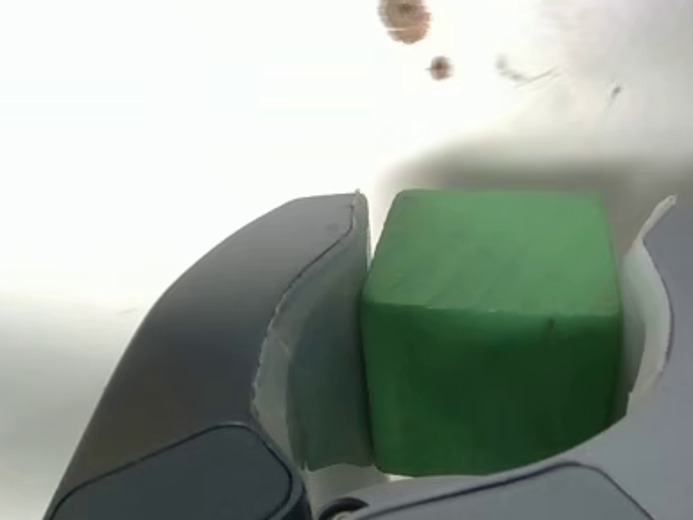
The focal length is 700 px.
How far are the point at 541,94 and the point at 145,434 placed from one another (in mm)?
123

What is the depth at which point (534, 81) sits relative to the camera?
0.160 m

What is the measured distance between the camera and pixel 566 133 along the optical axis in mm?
164

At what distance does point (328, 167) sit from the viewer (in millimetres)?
183

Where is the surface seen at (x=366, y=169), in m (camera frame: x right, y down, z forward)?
(0.005, -0.023, 0.181)

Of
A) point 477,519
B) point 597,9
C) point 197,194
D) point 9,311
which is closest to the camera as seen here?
point 477,519

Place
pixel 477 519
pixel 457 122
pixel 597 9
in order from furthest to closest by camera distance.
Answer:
pixel 457 122
pixel 597 9
pixel 477 519

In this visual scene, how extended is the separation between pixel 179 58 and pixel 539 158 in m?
0.092

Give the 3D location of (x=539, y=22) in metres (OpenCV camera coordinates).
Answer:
(0.043, -0.052, 0.153)

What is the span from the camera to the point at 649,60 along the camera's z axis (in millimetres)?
152

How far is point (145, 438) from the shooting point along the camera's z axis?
0.074 metres

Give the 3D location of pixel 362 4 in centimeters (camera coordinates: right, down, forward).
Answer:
(0.4, -5.8, 16.0)

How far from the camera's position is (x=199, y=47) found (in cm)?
17.3

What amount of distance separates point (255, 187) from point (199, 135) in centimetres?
2.0

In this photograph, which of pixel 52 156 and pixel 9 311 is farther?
pixel 9 311

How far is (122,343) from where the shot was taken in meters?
0.233

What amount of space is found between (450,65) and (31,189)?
128 mm

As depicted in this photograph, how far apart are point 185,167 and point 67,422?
0.410 ft

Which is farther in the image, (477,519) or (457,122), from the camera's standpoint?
(457,122)

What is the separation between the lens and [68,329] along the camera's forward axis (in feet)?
0.772

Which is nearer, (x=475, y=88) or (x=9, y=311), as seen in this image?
(x=475, y=88)

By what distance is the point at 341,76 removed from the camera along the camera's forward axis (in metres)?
0.169

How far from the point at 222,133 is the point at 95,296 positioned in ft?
0.252
